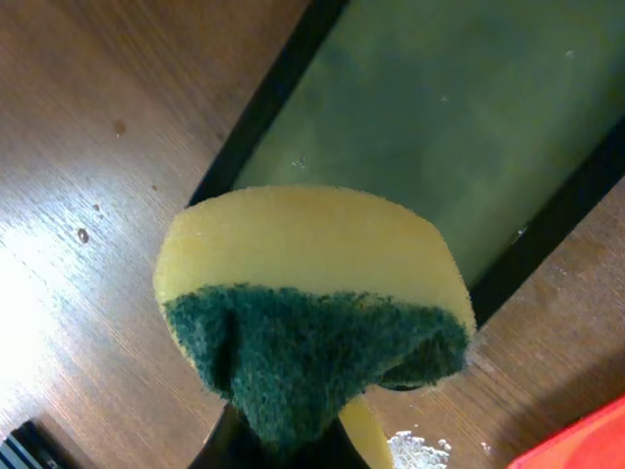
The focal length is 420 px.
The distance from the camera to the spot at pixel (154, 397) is 0.347 meters.
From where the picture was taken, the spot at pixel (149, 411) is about 0.350 meters away.
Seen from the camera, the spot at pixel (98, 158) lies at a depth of 0.321 meters.
